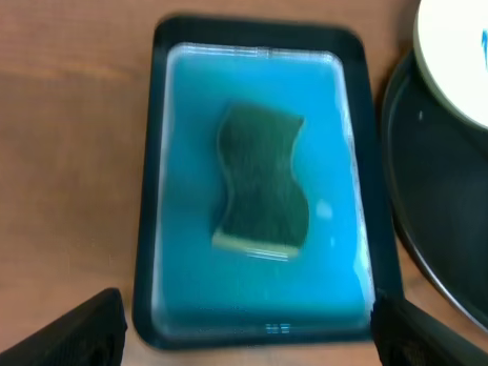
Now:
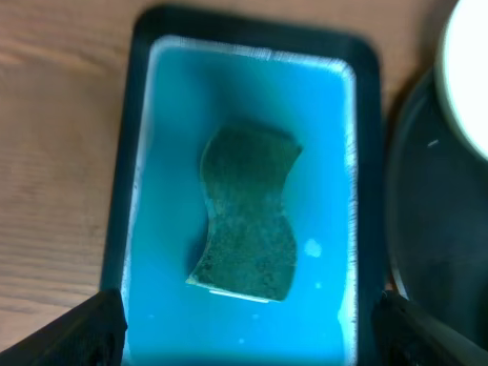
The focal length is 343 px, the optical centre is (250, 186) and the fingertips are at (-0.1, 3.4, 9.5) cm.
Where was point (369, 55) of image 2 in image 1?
[352, 43]
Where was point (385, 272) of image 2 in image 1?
[392, 224]
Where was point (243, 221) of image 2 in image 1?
[258, 183]
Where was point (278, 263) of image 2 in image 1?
[293, 218]
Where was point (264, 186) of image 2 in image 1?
[274, 153]
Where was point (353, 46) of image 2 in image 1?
[337, 38]
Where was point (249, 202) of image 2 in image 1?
[261, 167]
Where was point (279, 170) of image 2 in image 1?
[285, 139]
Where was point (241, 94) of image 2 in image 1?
[247, 85]
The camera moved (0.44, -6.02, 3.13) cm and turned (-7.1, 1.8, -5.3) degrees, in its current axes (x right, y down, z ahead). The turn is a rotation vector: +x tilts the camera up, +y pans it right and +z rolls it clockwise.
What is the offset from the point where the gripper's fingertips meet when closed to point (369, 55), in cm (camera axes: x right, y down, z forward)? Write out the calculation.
Same point in image 1: (352, 43)
Lens distortion: small
Without the rotation = (352, 43) rotated by (7.1, -1.8, 5.3) degrees = (362, 2)
Disparity in y = 2 − 55 = -53 px
Pixels from centre = 2 − 186 = -184 px
Depth = (focal length × move down − pixels from centre × move ahead) / disparity = (343 × (-6.02) − (-184) × 3.13) / (-53) = (-2064.86 − (-575.92)) / (-53) = -1488.94 / (-53) = 28.1 cm
Right of the camera ≈ 9.9 cm
Down from the camera ≈ -10.9 cm
From the fingertips = (right, down, depth) − fingertips = (9.9, -10.9, 28.1) − (-0.1, 3.4, 9.5) = (10.0, -14.3, 18.6) cm
Would the fingertips close on that exact spot? no
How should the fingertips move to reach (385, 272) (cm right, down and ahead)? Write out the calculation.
Same point in image 1: (392, 224)
Lens distortion: small
Without the rotation = (392, 224) rotated by (7.1, -1.8, 5.3) degrees = (376, 193)
Disparity in y = 193 − 272 = -79 px
Pixels from centre = 193 − 186 = 7 px
Depth = (focal length × move down − pixels from centre × move ahead) / disparity = (343 × (-6.02) − 7 × 3.13) / (-79) = (-2064.86 − 21.91) / (-79) = -2086.77 / (-79) = 26.4 cm
Right of the camera = (x − centre x) × depth / focal length = (385 − 250) × 26.4 / 343 = 10.4 cm
Down from the camera = (y − centre y) × depth / focal length = (272 − 186) × 26.4 / 343 = 6.6 cm
From the fingertips = (right, down, depth) − fingertips = (10.4, 6.6, 26.4) − (-0.1, 3.4, 9.5) = (10.5, 3.2, 16.9) cm
Would the fingertips close on that exact spot? no
